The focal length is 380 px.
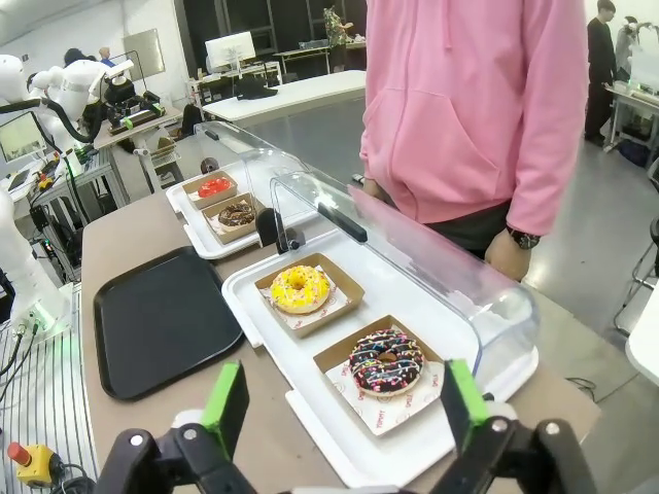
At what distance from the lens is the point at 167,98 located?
5.083m

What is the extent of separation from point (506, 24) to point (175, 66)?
577.5 centimetres

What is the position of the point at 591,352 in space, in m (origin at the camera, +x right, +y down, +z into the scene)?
(1.067, 0.374, 1.199)

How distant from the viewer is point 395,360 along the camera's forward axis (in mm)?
440

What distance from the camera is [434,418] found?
1.293 feet

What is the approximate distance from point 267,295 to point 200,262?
0.787 feet

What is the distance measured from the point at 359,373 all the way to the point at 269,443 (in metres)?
0.142

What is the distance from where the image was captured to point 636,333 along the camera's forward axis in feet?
1.303

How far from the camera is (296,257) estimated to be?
68.5 cm

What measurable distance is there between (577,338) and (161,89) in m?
5.879

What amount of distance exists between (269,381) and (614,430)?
48.65 inches

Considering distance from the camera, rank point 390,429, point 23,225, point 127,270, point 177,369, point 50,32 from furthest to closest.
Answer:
point 50,32 → point 23,225 → point 127,270 → point 177,369 → point 390,429

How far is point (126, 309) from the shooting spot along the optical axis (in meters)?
0.690

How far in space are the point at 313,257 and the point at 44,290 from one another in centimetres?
66.8

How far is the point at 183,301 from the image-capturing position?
27.20 inches

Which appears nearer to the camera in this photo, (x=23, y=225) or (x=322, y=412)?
(x=322, y=412)

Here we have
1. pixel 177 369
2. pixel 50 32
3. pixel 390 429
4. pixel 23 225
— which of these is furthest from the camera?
pixel 50 32

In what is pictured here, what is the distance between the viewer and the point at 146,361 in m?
0.567

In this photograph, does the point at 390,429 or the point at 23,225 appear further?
the point at 23,225

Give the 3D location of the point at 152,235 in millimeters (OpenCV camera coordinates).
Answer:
(-449, -62, 918)

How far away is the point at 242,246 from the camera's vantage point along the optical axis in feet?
2.509

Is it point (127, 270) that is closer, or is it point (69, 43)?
point (127, 270)

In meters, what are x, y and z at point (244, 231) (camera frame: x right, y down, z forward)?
(-0.174, -0.061, 0.810)
